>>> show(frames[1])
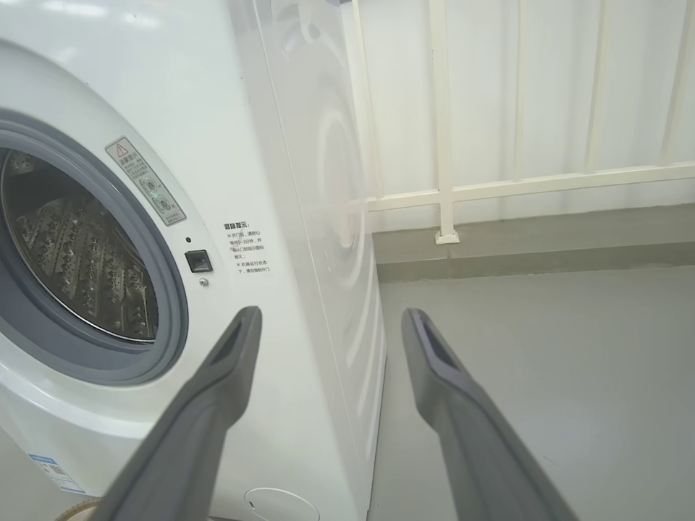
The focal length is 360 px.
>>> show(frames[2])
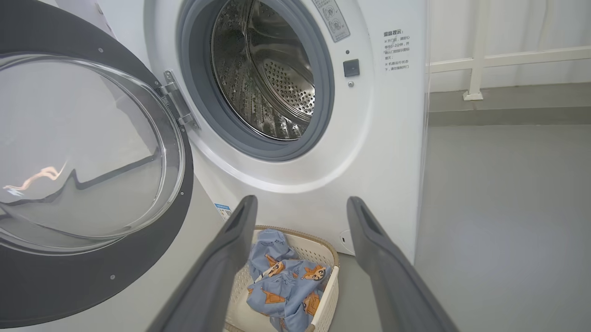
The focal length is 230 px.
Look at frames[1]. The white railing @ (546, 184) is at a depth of 111.1 centimetres.
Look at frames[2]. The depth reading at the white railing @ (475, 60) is 92.3 centimetres.
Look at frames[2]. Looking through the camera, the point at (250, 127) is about 60.3 centimetres away.
